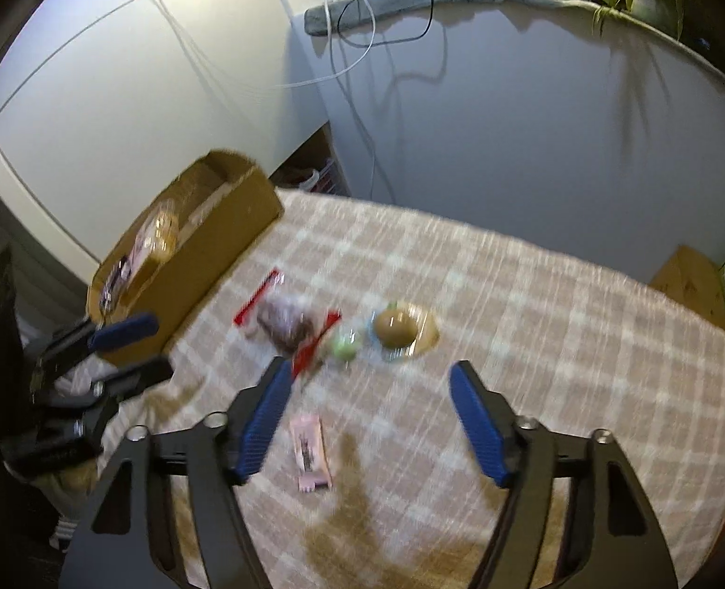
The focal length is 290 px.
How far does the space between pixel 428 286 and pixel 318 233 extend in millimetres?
118

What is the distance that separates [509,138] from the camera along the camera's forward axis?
1.563 feet

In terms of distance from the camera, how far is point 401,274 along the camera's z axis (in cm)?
21.7

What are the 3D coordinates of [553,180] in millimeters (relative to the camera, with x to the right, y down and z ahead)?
(414, -245, 492)

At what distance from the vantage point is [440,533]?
12.0cm

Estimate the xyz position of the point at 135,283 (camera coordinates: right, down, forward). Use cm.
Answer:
(-24.2, -1.0, 23.9)

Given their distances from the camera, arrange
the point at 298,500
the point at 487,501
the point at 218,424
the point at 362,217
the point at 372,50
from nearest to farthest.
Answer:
the point at 218,424, the point at 487,501, the point at 298,500, the point at 362,217, the point at 372,50

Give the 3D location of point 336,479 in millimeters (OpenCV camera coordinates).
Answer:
(-17, 116, 154)

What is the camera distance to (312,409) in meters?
0.182

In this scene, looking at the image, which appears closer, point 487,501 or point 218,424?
point 218,424

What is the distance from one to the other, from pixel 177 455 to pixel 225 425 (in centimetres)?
2.0

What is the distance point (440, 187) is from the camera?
2.297 feet

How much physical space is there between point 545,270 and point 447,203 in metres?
0.601

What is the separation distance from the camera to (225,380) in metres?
0.210

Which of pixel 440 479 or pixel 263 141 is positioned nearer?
pixel 440 479

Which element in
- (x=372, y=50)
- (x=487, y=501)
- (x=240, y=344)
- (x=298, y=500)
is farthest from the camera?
(x=372, y=50)

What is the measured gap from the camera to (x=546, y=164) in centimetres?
47.3

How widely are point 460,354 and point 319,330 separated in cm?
9.3

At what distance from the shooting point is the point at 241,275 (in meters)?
0.264

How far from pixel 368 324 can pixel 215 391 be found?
0.456 feet

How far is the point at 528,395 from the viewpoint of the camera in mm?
148

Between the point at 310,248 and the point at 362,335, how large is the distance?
0.101 meters

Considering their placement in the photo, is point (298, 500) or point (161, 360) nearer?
point (161, 360)
